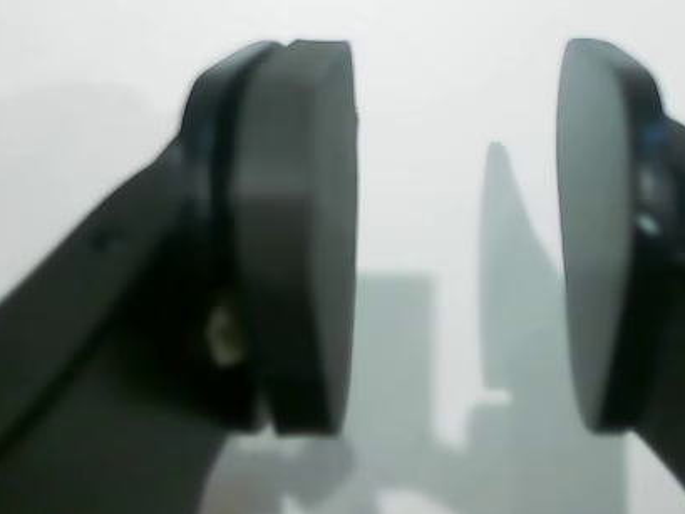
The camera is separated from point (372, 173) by 17.2 centimetres.
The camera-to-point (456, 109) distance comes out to 16.9 centimetres.
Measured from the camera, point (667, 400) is 8.5 centimetres away.
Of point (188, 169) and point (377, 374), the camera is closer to point (188, 169).
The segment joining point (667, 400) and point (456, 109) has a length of 9.4 centimetres.
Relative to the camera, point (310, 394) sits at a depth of 9.2 centimetres.
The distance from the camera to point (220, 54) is 16.7 centimetres.
